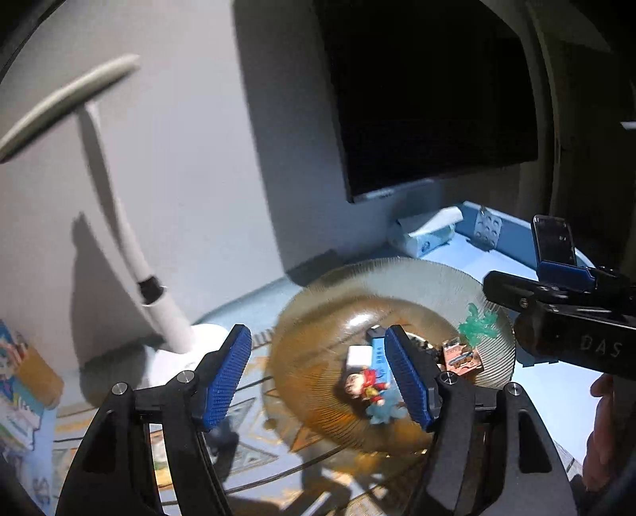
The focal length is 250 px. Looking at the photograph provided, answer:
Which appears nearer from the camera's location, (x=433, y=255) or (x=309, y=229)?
(x=309, y=229)

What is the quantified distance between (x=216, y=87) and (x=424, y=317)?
1.477 feet

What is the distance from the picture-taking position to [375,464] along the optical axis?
0.172 m

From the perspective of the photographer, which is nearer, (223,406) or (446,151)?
(223,406)

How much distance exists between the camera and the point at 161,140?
25.9 centimetres

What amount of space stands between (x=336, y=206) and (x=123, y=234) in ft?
1.136

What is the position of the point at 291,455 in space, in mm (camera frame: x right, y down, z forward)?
(-24, 195, 194)

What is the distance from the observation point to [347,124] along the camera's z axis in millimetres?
270

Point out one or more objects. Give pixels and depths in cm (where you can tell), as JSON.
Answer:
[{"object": "red-and-white figurine", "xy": [364, 383], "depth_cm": 21.9}, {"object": "amber ribbed glass plate", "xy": [318, 318]}, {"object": "dark monitor", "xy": [429, 87], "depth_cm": 28.9}, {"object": "tissue pack", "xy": [425, 234], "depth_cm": 44.0}, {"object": "white desk lamp", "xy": [159, 302], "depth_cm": 27.4}, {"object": "white block", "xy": [358, 353], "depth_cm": 26.5}]

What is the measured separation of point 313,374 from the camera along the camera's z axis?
27.4 cm

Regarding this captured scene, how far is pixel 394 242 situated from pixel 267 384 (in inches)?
14.74

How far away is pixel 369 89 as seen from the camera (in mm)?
258

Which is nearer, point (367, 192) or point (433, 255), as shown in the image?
point (367, 192)

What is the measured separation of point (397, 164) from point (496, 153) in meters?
0.370

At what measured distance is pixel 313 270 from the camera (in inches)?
17.75

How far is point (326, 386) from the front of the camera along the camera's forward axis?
264mm

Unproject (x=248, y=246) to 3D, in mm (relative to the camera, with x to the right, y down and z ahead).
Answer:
(-110, -31, 388)

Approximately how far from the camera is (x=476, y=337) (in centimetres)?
22.4
